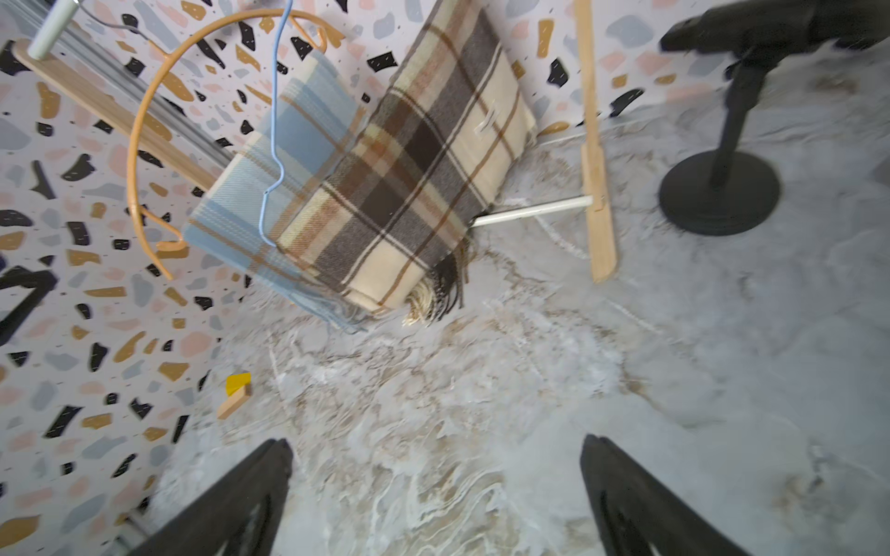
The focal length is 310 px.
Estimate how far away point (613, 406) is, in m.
0.336
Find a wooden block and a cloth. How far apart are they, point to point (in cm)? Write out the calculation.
Wooden block: pixel (236, 400), depth ≈ 60.7 cm
Cloth: pixel (384, 221), depth ≈ 38.9 cm
Gap across the image ≈ 43.7 cm
Depth gap = 60.7 - 38.9 = 21.8 cm
Total distance = √(gap across the image² + depth gap²) = √(43.7² + 21.8²) = 48.8 cm
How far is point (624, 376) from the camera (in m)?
0.343
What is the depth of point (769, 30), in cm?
21.9
